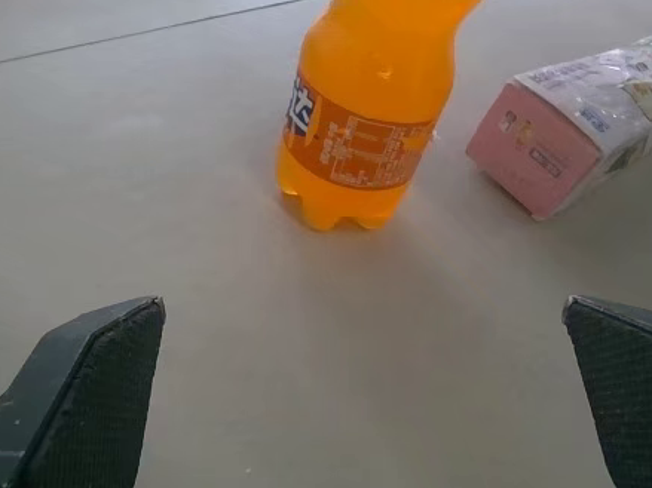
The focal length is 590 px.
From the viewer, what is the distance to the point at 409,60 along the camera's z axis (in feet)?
0.681

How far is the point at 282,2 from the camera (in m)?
0.406

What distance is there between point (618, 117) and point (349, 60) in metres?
0.150

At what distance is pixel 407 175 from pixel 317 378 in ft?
0.305

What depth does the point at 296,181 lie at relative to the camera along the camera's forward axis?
243 millimetres

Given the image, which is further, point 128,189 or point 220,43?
point 220,43

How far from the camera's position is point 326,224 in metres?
0.255

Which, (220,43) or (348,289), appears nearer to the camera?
(348,289)

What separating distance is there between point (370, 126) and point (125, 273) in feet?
0.347

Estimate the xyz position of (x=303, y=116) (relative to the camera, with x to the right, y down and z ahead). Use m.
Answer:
(-0.009, -0.048, 0.225)

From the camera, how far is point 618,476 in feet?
0.274

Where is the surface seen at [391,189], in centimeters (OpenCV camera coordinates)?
(2.6, -2.2, 24.3)

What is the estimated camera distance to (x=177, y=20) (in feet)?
1.169

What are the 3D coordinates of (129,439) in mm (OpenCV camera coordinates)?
(-27, 27, 79)

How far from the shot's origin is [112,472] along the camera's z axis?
2.83 inches

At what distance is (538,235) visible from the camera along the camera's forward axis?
0.295 meters

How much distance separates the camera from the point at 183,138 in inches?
11.08

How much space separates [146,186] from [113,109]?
5.6 cm

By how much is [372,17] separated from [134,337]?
0.151 meters

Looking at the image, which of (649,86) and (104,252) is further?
(649,86)
